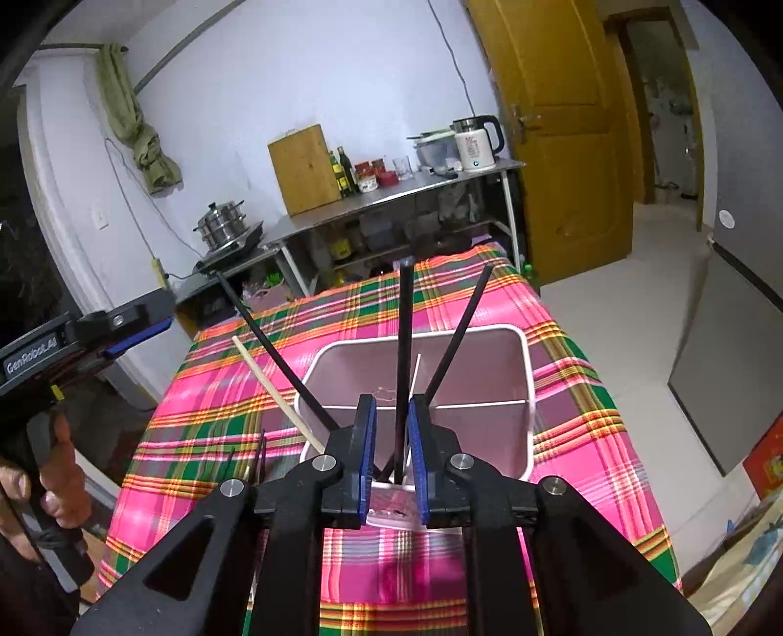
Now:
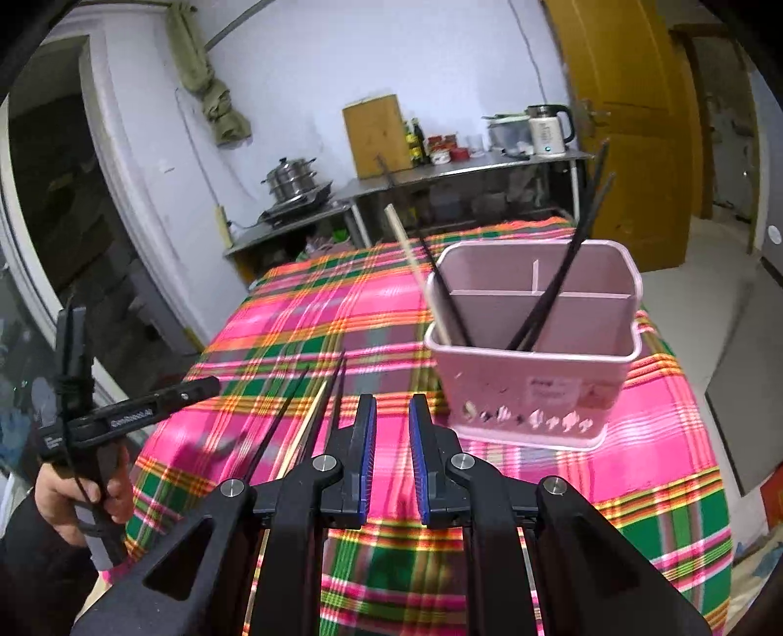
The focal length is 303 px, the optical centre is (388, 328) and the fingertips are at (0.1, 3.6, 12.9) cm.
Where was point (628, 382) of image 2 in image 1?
[549, 452]
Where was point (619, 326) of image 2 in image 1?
[515, 441]
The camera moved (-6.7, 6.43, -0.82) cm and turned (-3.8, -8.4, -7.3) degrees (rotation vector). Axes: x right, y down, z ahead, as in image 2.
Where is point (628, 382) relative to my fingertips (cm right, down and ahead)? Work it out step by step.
Match in image 1: (549, 452)
Lens distortion: too large to triangulate
Depth ≈ 21.9 cm
Right of the camera ≈ 23.1 cm
Down from the camera ≈ 5.2 cm
Offset = (right, down, depth) − fingertips = (23.1, 5.2, 21.9) − (0.1, 3.6, 12.9) = (23.0, 1.6, 9.0) cm
Would the fingertips close on that exact spot? no
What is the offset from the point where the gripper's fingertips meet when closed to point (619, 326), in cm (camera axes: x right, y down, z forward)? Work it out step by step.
Match in image 1: (515, 441)
Lens distortion: too large to triangulate
Depth ≈ 16.7 cm
Right of the camera ≈ 16.2 cm
Down from the camera ≈ -0.2 cm
Offset = (right, down, depth) − fingertips = (16.2, -0.2, 16.7) − (0.1, 3.6, 12.9) = (16.1, -3.8, 3.8) cm
Would the fingertips close on that exact spot? no
